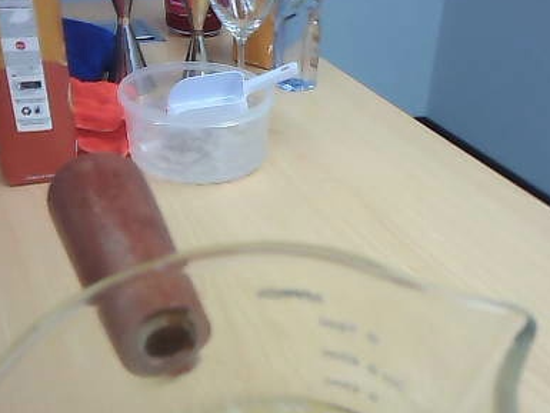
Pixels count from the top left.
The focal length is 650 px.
- Relative to the camera, is the point at (509, 297) farther off than the point at (417, 2)?
A. Yes B. No
- B
- What's the depth of the point at (159, 29) in this frame?
A. 69.5 in B. 43.1 in
- B
- Kindly provide the distance between the point at (173, 183) and the point at (509, 297).
A. 47.1 in B. 87.2 in C. 13.8 in D. 25.5 in
- C
- 20 in — is the point at (269, 170) closer than that to the camera?
A. Yes B. No
- B
- camera to the point at (336, 20) distance pls
A. 130.7 in B. 86.8 in
- B
- For this image, determine the depth of the point at (480, 46).
A. 56.9 in B. 87.1 in
- B
- What's the straight distance from the point at (336, 20) over to the point at (159, 29)?
A. 26.6 in B. 48.2 in
- B
- Determine whether the point at (173, 183) is positioned at a distance of less than 10 in from the camera.
A. No B. Yes
- A
